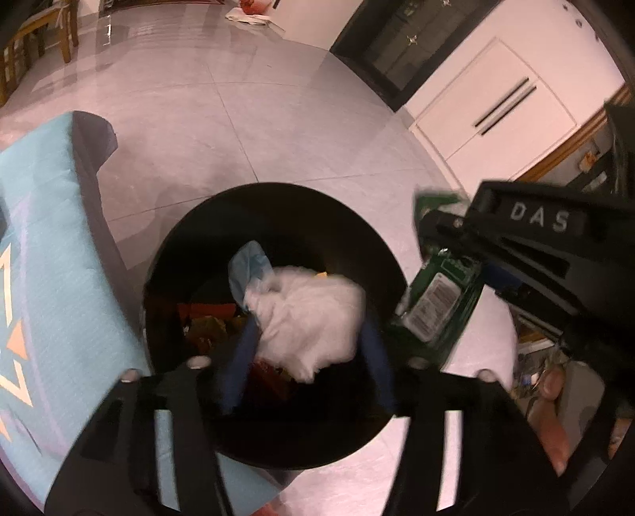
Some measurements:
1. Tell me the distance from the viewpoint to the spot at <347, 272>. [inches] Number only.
10.7
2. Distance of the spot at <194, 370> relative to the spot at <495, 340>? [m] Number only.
1.313
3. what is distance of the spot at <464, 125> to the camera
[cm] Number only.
104.8
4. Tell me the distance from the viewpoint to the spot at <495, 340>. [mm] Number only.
882
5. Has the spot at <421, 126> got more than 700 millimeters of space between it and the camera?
Yes.
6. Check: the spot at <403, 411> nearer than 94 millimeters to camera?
Yes.
